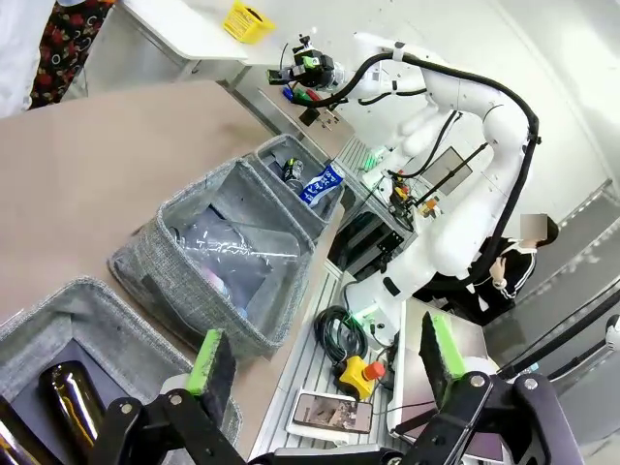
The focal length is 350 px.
**Tell me the distance between the spot at column 560, row 268 and the spot at column 365, row 437. Report lengths in cm.**
About 311.7 cm.

**Please estimate how far the spot at column 511, row 183 lies from the spot at column 23, row 290. Report lengths in cm.**
About 90.1 cm.

**For the spot at column 560, row 22 and the spot at column 511, row 183, which is farther from the camera?**
The spot at column 560, row 22.

**Determine whether the spot at column 365, row 437 is positioned at a distance of less than 40 cm from the camera.**
No.

**Find the depth of the spot at column 88, row 431. Report lengths in cm.**
About 22.3 cm.

**Which is nearer to the camera, would you say: the spot at column 23, row 290 or the spot at column 560, row 268?**
The spot at column 23, row 290.

**Compute the depth of the spot at column 90, row 417 in camera coordinates. Report lengths in cm.**
About 23.2 cm.

